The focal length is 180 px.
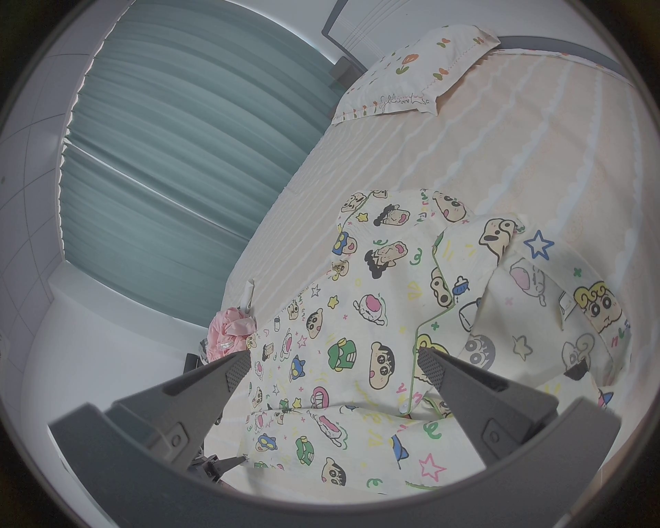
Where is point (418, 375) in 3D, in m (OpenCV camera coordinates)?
(0.082, 0.102, 0.137)

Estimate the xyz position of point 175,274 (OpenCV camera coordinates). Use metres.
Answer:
(-1.701, 0.110, 1.586)

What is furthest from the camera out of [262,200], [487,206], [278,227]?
[262,200]

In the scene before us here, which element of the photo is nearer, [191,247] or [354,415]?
[354,415]

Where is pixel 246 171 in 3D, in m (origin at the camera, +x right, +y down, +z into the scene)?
(-0.664, -0.742, 1.247)

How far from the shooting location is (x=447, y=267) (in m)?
0.155

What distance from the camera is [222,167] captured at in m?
1.172

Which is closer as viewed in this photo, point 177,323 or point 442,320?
point 442,320

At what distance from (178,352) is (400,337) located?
9.249 feet

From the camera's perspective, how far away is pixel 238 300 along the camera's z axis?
0.863 metres

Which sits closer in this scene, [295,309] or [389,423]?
[389,423]

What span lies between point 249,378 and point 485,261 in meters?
0.560

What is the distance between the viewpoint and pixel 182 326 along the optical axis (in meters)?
1.964

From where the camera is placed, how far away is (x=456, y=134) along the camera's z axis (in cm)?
20.9

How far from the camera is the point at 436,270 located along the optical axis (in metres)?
0.171

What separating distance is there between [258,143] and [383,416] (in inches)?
62.64

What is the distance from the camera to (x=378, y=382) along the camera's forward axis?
17.3cm

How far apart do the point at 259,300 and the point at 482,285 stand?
61.4 cm

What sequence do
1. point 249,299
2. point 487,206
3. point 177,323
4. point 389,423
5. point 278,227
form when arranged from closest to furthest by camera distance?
point 389,423 < point 487,206 < point 249,299 < point 278,227 < point 177,323

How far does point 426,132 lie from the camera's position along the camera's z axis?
0.268 metres

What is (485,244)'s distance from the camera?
124 mm

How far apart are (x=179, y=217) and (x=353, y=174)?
1.656 metres

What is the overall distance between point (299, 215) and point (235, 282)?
803 mm
